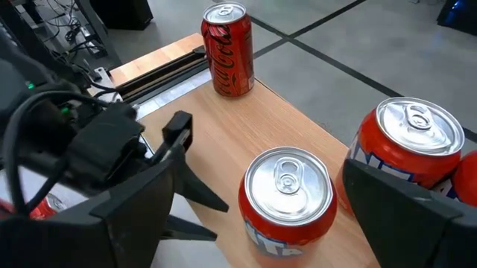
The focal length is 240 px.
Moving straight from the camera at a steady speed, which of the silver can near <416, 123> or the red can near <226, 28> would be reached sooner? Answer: The silver can.
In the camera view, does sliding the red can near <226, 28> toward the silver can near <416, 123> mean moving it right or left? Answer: Right.
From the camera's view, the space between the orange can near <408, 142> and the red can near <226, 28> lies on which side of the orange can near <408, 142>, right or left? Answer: Left.
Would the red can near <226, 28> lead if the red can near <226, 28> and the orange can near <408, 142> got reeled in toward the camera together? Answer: No.
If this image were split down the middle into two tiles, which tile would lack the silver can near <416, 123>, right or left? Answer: Left.
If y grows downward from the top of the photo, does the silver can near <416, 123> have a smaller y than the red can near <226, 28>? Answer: No.
